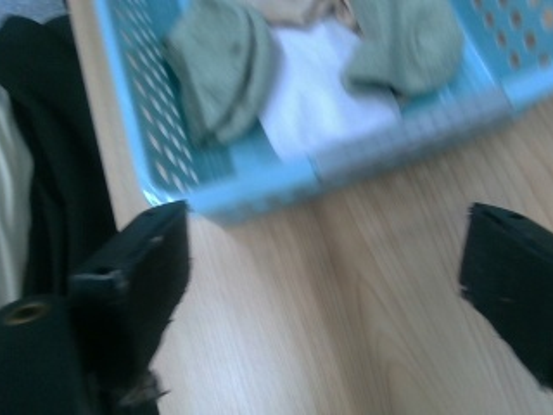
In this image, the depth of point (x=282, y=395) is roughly 19.8 cm.
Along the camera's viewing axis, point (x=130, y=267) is 6.6 cm out.
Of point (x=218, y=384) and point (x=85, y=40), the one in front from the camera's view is point (x=218, y=384).
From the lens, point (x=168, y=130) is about 19.7 cm away.
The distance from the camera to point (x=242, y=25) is 20.7 cm.
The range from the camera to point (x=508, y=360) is 19.0 cm.
